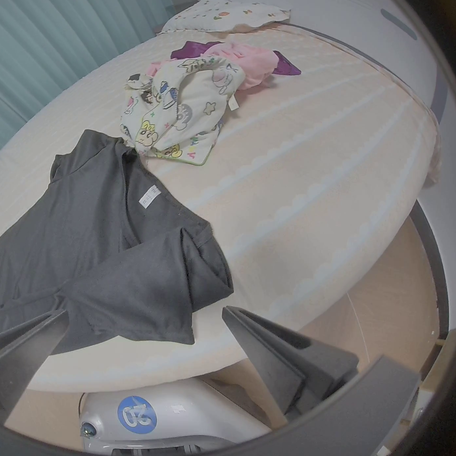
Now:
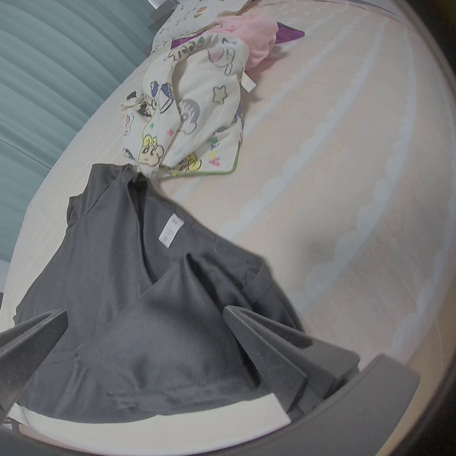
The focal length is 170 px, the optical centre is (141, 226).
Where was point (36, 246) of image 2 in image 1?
[7, 198]
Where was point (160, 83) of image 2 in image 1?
[170, 85]
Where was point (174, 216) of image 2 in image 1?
[153, 186]
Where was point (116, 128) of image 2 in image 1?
[109, 100]
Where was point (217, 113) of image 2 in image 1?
[203, 120]
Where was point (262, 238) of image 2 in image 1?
[212, 212]
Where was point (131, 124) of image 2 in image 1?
[133, 106]
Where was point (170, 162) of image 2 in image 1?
[160, 146]
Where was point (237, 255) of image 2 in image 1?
[193, 219]
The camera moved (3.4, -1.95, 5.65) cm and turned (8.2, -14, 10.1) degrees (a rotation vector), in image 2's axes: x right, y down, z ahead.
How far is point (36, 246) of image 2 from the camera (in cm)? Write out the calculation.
In image 1: (7, 198)
Lens distortion: too large to triangulate
Depth by eye: about 53.9 cm
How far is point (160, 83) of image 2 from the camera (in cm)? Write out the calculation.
In image 1: (170, 85)
Lens distortion: too large to triangulate
Depth by eye: about 14.8 cm
